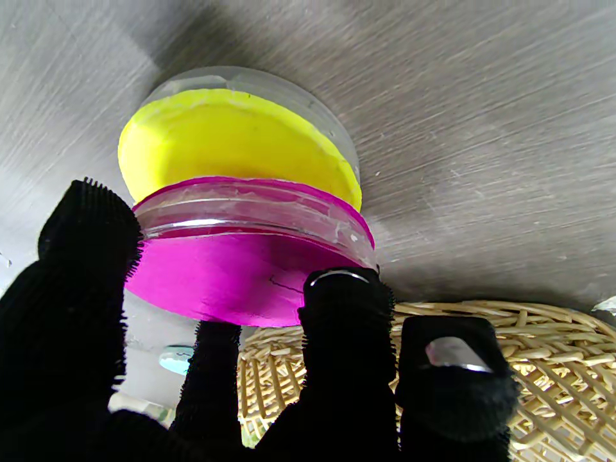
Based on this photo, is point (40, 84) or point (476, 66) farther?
point (40, 84)

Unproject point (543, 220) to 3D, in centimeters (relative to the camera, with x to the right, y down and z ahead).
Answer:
(9.2, -0.4, 14.5)

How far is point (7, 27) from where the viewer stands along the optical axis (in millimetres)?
106

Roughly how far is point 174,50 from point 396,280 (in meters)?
0.156

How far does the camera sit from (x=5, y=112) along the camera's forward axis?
0.136 meters

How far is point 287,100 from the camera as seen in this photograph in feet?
0.347

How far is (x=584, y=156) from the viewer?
11.9 centimetres

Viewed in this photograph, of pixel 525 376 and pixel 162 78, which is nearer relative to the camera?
pixel 162 78

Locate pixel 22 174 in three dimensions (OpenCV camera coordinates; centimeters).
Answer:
(-14.8, -2.9, 17.1)

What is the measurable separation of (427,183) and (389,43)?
5.7 cm

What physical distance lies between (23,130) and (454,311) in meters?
0.231

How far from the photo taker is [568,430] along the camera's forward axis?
0.142 metres

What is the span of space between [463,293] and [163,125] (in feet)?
0.582

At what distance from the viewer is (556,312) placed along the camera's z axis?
0.628ft

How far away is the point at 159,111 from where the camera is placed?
109mm

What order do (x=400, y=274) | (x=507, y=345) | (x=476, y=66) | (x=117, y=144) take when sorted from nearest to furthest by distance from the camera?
1. (x=476, y=66)
2. (x=117, y=144)
3. (x=507, y=345)
4. (x=400, y=274)

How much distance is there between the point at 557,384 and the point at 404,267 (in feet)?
0.268

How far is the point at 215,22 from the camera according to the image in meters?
0.098

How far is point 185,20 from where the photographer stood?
99mm

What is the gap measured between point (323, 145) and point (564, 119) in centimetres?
7.1

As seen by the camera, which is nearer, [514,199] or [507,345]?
[514,199]

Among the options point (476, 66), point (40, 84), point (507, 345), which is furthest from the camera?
point (507, 345)

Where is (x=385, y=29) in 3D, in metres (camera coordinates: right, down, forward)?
(0.020, -0.052, 0.095)
